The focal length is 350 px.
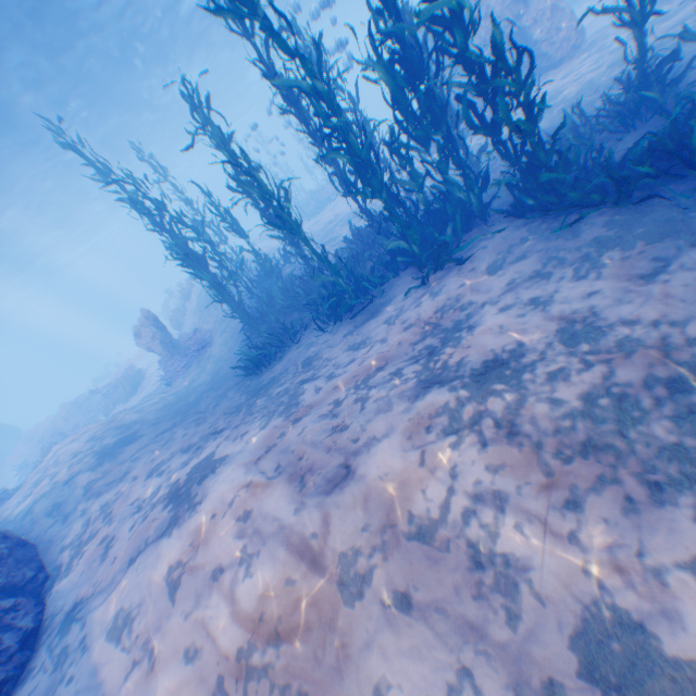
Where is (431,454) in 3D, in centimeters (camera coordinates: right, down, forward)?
(89, 113, 371)

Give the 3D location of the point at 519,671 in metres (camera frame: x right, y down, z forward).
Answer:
(1.30, 2.45, 2.63)

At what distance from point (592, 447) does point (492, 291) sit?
3187 millimetres

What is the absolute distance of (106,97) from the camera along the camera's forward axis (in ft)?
67.5

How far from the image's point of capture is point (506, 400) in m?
3.78

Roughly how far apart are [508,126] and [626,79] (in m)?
3.69

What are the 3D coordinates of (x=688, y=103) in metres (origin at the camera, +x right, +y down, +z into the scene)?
(6.00, -4.30, 6.12)

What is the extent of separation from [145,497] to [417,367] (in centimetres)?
522

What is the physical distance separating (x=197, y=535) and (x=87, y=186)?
36.5 metres

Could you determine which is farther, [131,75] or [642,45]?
[131,75]

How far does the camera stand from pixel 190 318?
21.5 meters

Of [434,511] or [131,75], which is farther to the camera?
[131,75]

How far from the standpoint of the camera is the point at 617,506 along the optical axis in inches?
112

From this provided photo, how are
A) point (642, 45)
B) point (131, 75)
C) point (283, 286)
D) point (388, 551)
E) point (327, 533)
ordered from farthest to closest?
point (131, 75) > point (283, 286) > point (642, 45) > point (327, 533) > point (388, 551)

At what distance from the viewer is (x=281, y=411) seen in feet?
19.4

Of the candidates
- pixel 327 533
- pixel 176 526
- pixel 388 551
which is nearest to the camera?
pixel 388 551

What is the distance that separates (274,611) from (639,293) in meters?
5.25

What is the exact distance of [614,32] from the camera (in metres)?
12.0

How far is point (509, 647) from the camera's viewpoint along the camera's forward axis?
2.71m

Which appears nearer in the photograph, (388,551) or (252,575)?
(388,551)

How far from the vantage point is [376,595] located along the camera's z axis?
3.16 metres

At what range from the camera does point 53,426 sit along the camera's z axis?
21.9m

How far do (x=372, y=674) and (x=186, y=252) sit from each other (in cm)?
957
